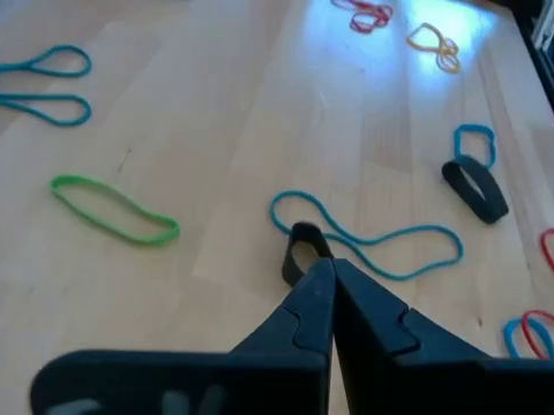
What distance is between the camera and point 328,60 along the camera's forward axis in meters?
0.371

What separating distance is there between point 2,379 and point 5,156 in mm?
131

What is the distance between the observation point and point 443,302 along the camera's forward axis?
9.39 inches

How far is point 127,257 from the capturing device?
0.678ft

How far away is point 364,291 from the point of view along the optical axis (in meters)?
0.083

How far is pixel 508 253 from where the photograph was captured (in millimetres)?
278

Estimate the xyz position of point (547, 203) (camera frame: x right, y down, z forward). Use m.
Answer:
(0.241, -0.004, 0.325)

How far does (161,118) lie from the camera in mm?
273

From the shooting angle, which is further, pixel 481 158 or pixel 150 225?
pixel 481 158

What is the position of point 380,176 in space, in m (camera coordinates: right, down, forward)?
(0.081, -0.024, 0.293)

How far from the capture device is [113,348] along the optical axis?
185mm

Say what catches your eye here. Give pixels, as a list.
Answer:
- black band [305, 247]

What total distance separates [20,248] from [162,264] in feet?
0.237

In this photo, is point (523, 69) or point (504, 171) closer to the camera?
point (504, 171)

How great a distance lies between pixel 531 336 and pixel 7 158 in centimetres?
34.6

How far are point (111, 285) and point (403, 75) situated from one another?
34.3cm

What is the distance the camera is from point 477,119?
376mm

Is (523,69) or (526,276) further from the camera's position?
(523,69)
